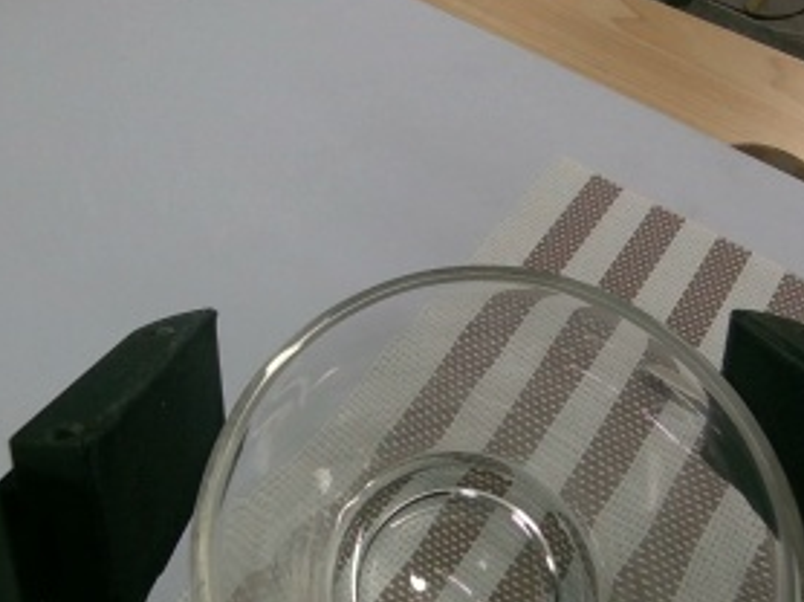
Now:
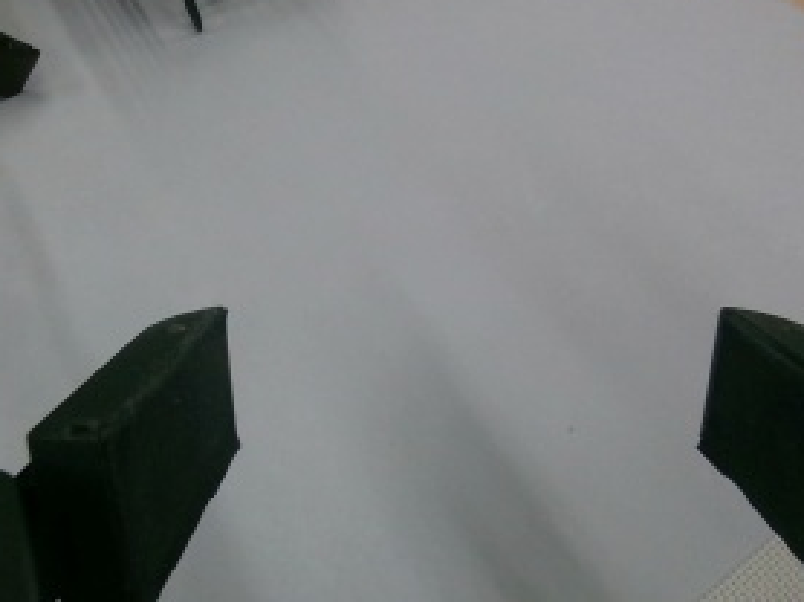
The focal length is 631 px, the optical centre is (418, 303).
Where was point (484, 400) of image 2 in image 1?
[39, 403]
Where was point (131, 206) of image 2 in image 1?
out of view
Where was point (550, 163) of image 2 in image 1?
[111, 160]
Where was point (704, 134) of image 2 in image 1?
[259, 99]
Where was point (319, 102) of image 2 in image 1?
out of view
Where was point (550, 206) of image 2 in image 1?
[110, 202]
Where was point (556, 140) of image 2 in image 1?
[118, 137]
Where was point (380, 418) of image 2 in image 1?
out of view
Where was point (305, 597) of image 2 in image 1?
out of view
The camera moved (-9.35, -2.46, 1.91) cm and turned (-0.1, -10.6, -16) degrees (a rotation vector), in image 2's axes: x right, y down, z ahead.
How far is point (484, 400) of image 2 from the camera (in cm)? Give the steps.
Match in image 1: (39, 403)
Lens distortion: small
Without the rotation = (39, 403) rotated by (0.1, 10.6, 16) degrees = (171, 310)
Parallax in x = 171 - 484 = -313 px
Pixels from centre = 171 - 418 = -247 px
Depth = (focal length * move right - pixels from centre * move ahead) / parallax = (631 * (-9.35) - (-247) * 1.91) / (-313) = (-5899.85 - (-471.77)) / (-313) = -5428.08 / (-313) = 17.3 cm
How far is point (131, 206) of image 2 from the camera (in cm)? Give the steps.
Match in image 1: out of view, so can't triangulate
Estimated depth ≈ 20.8 cm
